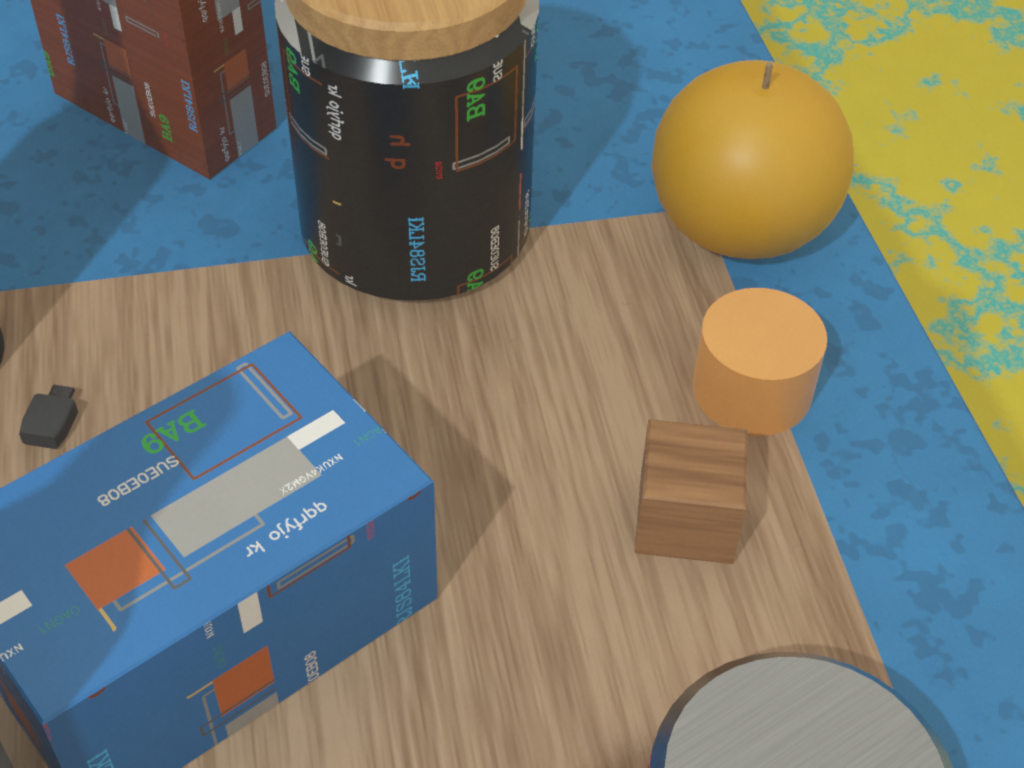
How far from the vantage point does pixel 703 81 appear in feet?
1.844

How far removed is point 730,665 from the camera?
0.438m

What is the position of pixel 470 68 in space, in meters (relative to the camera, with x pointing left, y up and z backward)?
(0.013, 0.102, -0.494)

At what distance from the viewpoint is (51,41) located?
622 mm

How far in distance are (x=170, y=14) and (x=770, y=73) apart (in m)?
0.219

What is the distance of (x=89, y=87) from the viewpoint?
0.626 metres

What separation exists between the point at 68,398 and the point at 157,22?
145 millimetres

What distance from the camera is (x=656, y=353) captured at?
0.559m

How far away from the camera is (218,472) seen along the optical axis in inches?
17.36

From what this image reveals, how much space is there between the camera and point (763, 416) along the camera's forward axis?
52.7 cm

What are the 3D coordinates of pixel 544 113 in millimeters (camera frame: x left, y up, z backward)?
(-14, 115, -647)

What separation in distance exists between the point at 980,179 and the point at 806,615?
4.091 feet

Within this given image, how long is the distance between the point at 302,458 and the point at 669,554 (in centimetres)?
13.0

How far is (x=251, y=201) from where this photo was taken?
23.93 inches

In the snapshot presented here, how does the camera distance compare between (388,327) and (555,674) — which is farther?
(388,327)

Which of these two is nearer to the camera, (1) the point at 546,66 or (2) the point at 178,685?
(2) the point at 178,685

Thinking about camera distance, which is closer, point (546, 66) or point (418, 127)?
point (418, 127)
